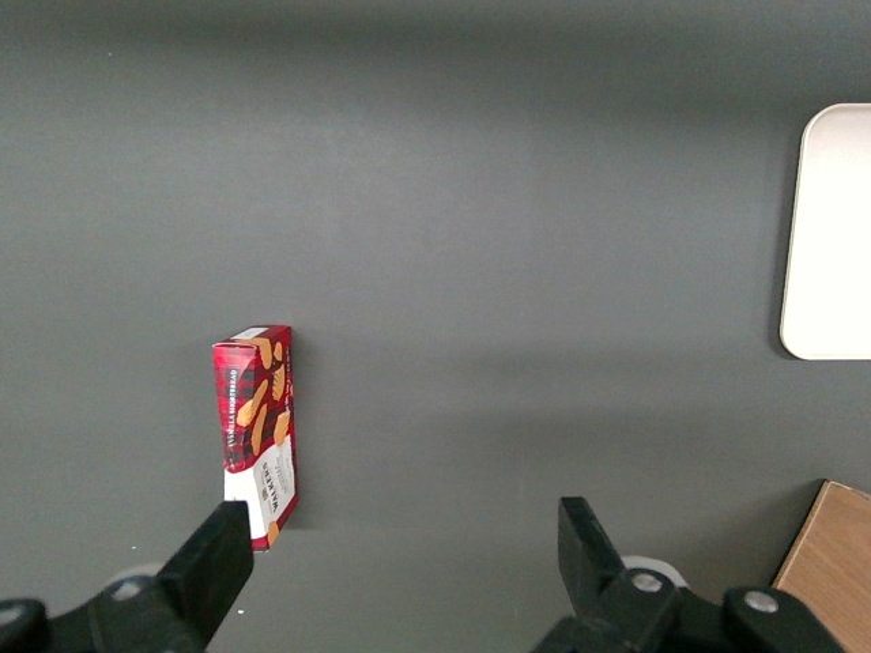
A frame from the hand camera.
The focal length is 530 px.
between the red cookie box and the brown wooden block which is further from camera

The brown wooden block.

